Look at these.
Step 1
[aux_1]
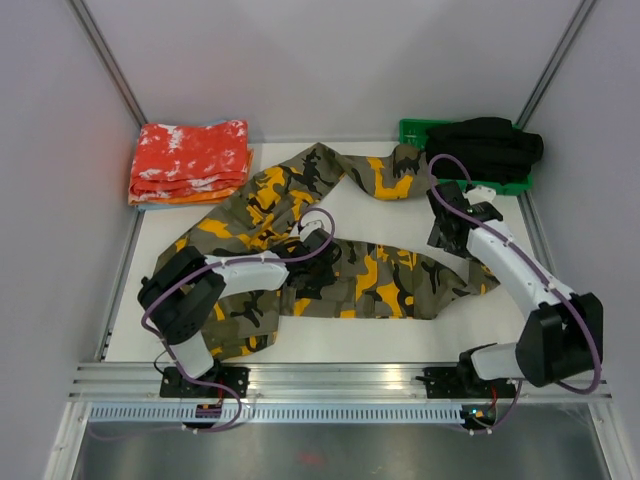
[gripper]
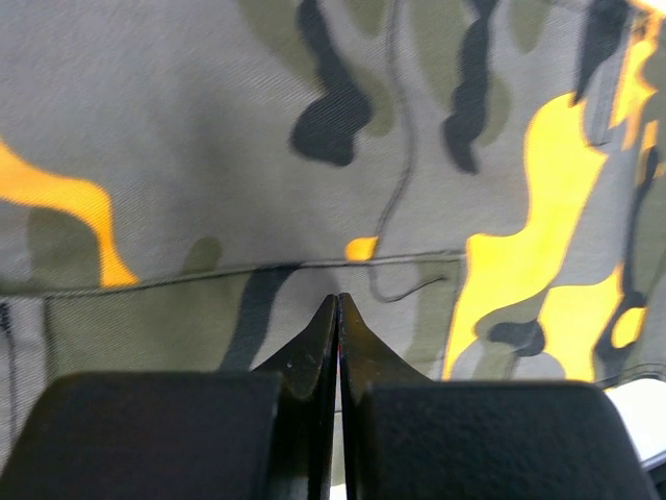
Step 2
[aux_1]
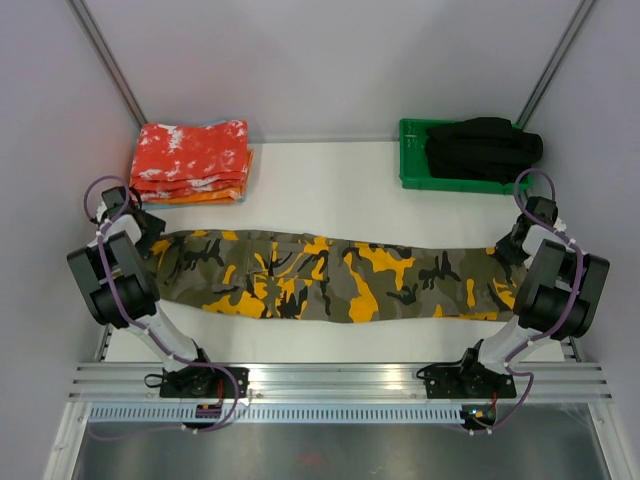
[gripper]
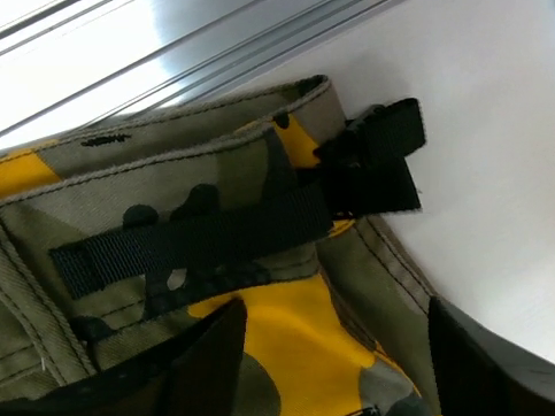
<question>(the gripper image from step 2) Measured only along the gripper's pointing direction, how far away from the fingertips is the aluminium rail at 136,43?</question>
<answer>5.4 cm</answer>
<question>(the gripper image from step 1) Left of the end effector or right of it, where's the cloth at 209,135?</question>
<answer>left</answer>
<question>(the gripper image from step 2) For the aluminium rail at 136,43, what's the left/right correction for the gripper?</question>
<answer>5.9 cm to the left</answer>
